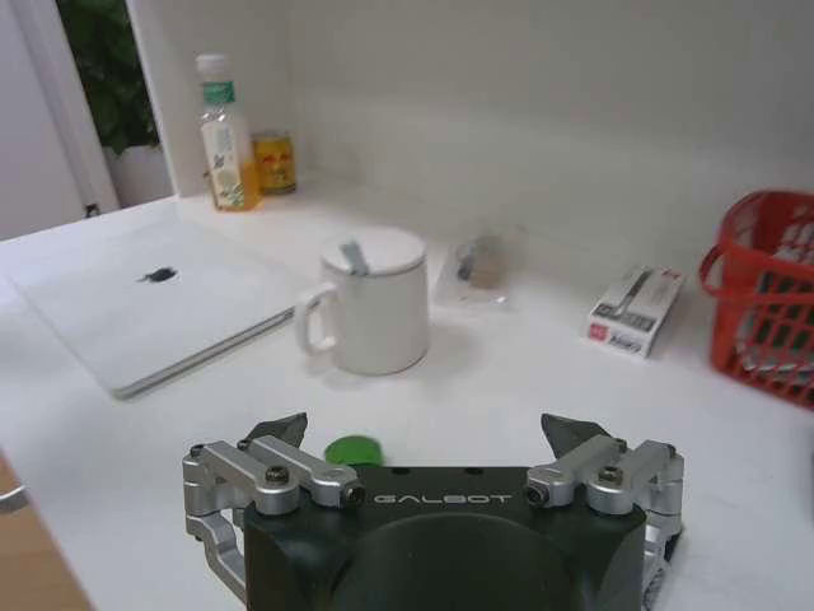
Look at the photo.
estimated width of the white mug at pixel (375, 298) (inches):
4.1
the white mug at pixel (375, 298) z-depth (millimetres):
378
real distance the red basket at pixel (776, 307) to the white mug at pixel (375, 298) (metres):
0.292
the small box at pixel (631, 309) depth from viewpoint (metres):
0.457
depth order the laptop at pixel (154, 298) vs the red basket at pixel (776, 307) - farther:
laptop
